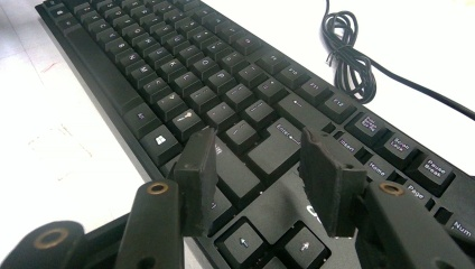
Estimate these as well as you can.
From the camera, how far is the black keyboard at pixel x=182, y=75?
approx. 169 millimeters
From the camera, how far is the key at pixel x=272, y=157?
approx. 131 millimeters
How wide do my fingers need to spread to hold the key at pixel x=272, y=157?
approx. 20 millimeters
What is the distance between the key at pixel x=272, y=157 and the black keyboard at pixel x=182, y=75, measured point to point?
approx. 87 millimeters
